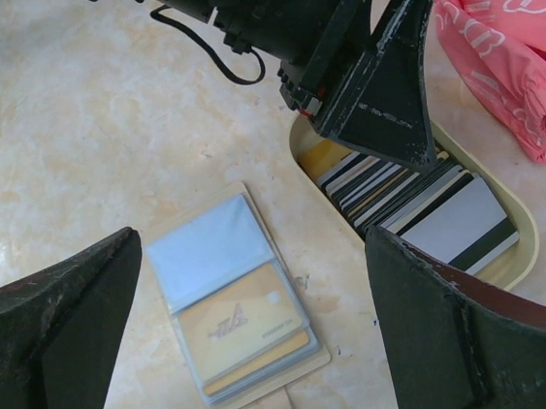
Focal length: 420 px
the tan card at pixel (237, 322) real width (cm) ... 5.5
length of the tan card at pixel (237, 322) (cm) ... 8.7
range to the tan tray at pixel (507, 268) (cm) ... 28.5
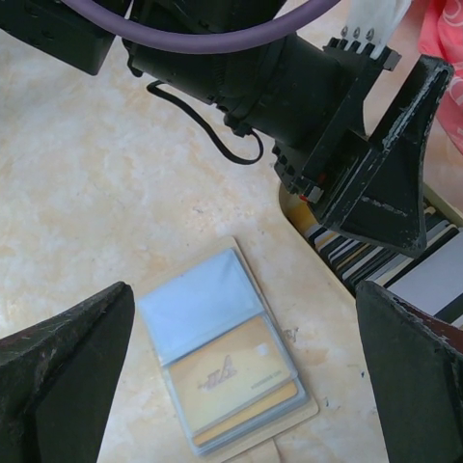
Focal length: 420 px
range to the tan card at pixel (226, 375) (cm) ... 31.6
